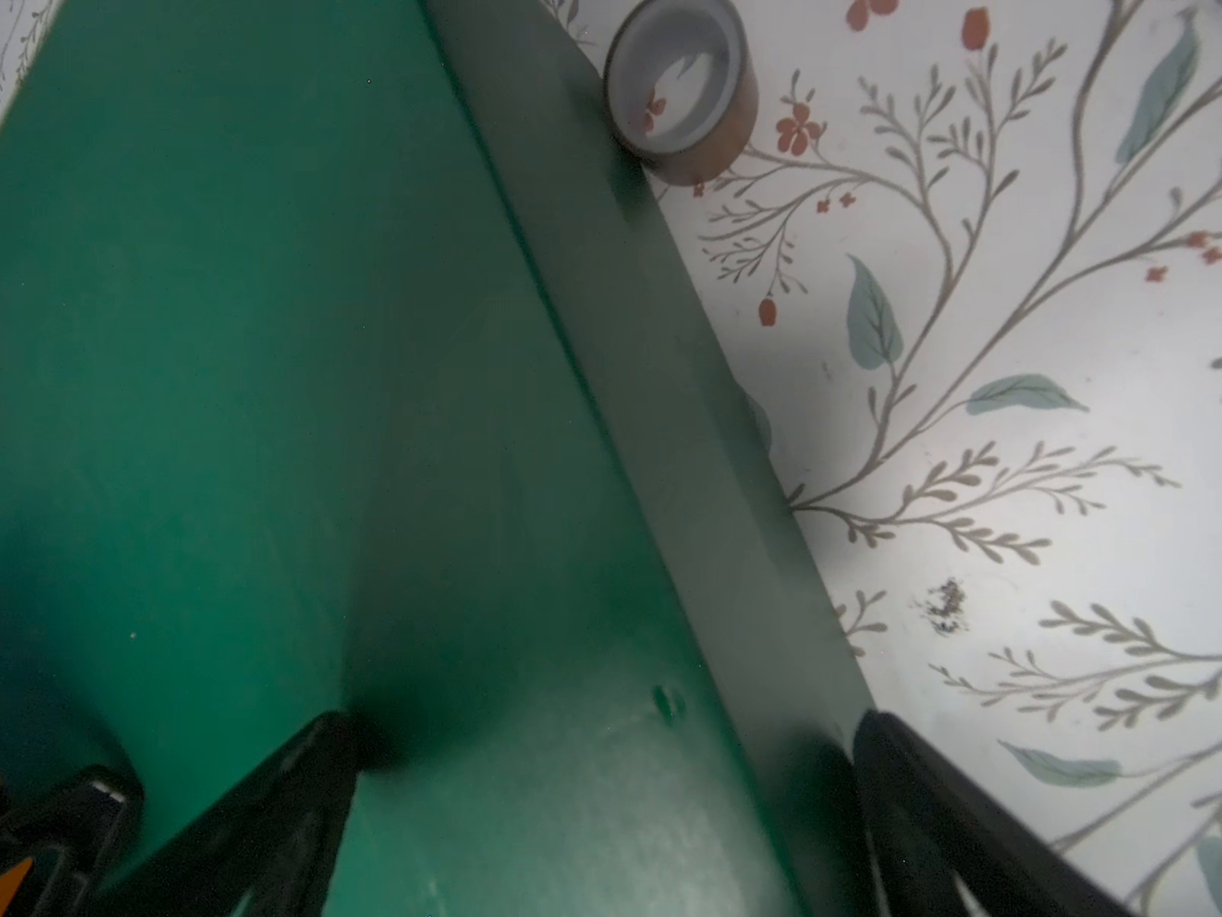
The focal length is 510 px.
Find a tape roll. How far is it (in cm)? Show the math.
Pixel: (667, 33)
Edge pixels: (604, 92), (757, 92)
Apparent size = 757 − 604 = 153 px
Physical size ≈ 4.7 cm
Depth = focal length × physical size / apparent size = 510 × 4.7 / 153 = 15.7 cm
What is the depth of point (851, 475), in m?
0.167
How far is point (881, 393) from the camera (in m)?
0.160
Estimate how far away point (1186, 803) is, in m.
0.146
